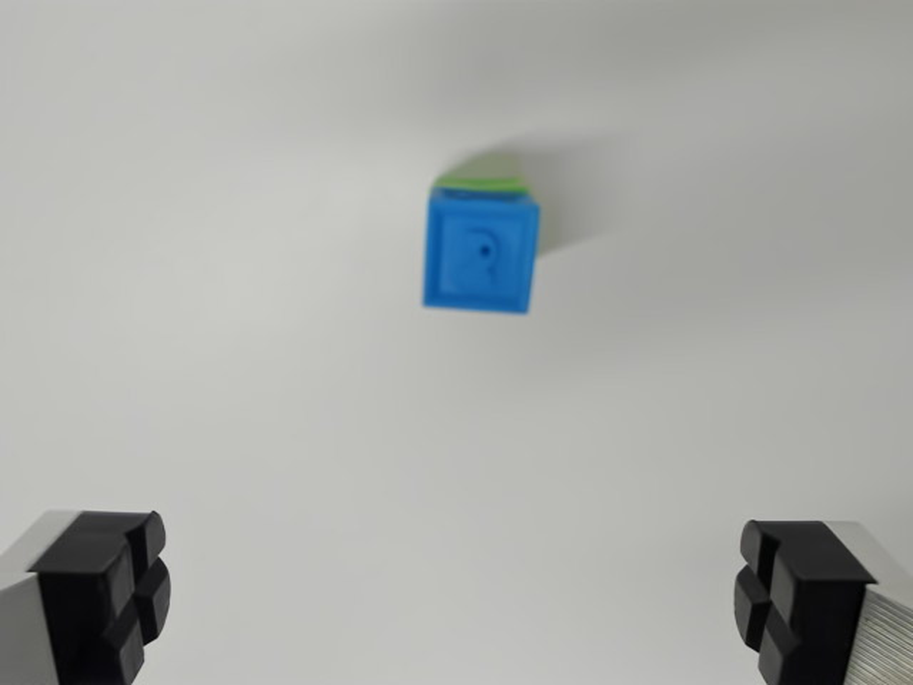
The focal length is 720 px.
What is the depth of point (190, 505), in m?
0.513
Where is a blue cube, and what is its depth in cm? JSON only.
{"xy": [482, 234], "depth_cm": 35.0}
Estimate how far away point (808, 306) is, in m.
0.463
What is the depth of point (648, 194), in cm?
44.5
